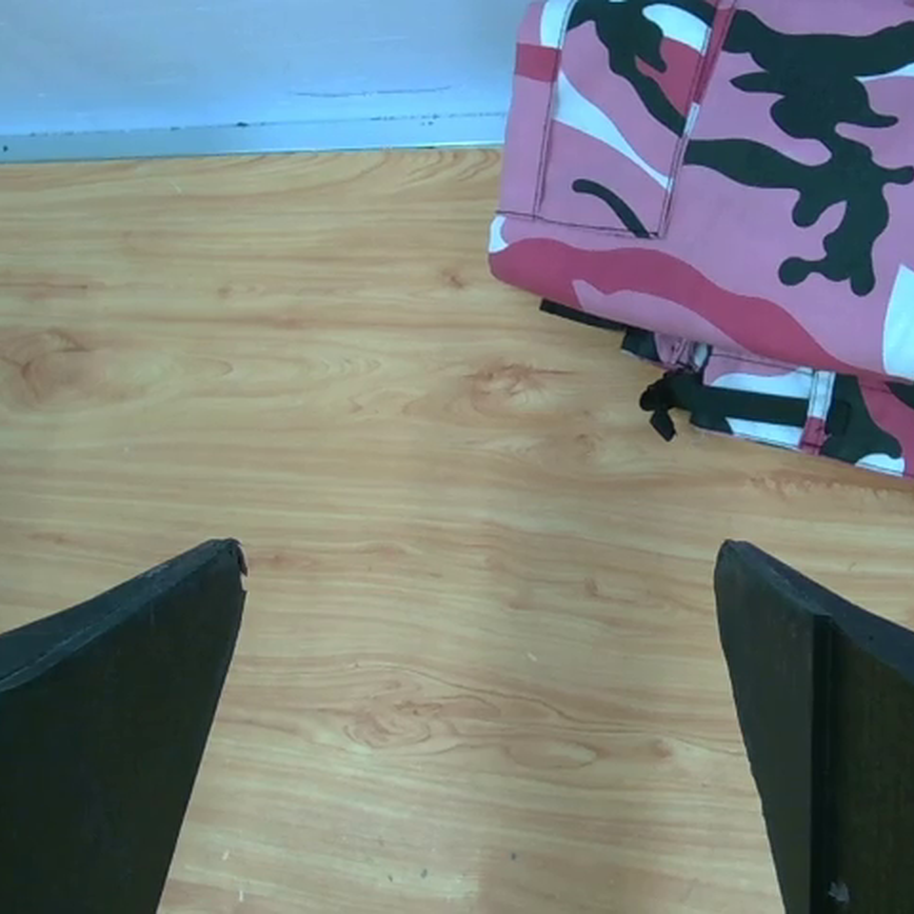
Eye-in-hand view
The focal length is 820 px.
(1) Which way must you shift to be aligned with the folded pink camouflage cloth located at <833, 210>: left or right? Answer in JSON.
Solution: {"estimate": "right"}
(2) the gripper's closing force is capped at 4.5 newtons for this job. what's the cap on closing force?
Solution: 4.5 newtons
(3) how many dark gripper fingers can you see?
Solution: there are two dark gripper fingers.
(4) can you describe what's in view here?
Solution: a light wood-grain surface fills most of the view, with a folded pink camouflage fabric item at the top right. a pale bluish-grey surface runs along the top left, and two dark gripper fingers reach in from the lower left and right.
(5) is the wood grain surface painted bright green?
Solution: no, it's a light tan-brown.
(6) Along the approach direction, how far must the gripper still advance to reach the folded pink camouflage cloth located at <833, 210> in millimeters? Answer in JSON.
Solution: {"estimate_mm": 234}
